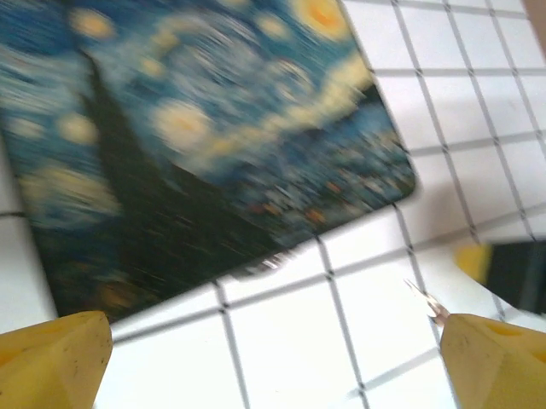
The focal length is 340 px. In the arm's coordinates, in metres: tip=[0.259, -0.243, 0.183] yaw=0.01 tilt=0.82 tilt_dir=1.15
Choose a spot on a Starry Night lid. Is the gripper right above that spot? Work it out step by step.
Starry Night lid: pixel (188, 138)
Going straight down, the gripper lands at: (179, 310)
Gap right in the image ≈ -0.015 m (measured parallel to the ground, though from here the point appears right of the landing spot)
Gap up in the image ≈ 0.095 m
Image right, in the arm's axes = (cos(yaw), sin(yaw)) = (cos(0.01), sin(0.01)) = (1.000, 0.010)
Image up, in the arm's axes = (-sin(yaw), cos(yaw)) = (-0.010, 1.000)
Move = gap right × image right + gap up × image up = -0.015 × (1.000, 0.010) + 0.095 × (-0.010, 1.000) = (-0.016, 0.095) m
New position = tip + move = (0.259, -0.243) + (-0.016, 0.095) = (0.243, -0.148) m
Distance to move = √((-0.016)² + 0.095²) = 0.096 m
Lined up (within 0.02 m)? 0.096 ≥ 0.02, so no
